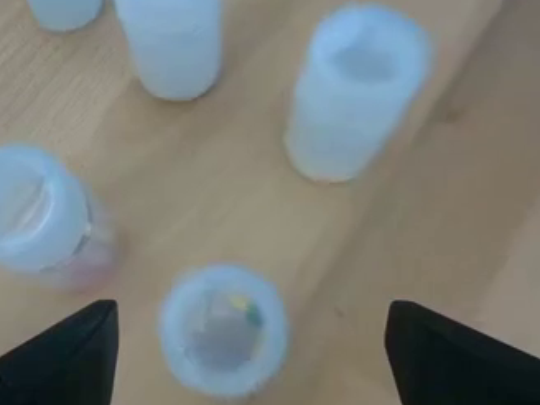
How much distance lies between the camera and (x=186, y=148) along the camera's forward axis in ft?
0.666

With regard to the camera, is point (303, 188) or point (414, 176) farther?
point (414, 176)

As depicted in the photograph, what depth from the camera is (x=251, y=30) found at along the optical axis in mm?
220

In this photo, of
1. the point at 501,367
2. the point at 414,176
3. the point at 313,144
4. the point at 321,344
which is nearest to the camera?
the point at 501,367

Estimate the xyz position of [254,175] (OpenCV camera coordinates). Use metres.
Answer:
(-0.007, -0.010, 0.202)

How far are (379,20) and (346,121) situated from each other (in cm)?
2.8

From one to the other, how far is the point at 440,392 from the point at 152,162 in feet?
0.464

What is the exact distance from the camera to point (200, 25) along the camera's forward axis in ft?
0.552

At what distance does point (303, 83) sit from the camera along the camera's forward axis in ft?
0.527

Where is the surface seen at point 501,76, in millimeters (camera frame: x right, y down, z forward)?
(109, -59, 273)

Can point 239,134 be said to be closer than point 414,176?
Yes

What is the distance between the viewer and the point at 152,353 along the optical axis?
17.9 centimetres

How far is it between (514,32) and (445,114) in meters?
0.058

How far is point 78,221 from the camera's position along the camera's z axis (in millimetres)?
140

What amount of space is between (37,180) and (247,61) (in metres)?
0.108

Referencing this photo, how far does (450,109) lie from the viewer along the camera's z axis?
0.872 ft

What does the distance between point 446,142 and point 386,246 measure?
5.9cm

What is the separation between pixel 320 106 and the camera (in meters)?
0.158

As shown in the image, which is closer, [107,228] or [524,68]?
[107,228]

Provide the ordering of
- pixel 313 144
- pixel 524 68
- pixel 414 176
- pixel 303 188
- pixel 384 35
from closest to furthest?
pixel 384 35, pixel 313 144, pixel 303 188, pixel 414 176, pixel 524 68

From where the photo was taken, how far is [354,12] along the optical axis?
0.155 metres

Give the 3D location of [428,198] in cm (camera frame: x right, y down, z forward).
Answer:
(7.0, -0.1, 25.2)

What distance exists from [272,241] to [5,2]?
149mm
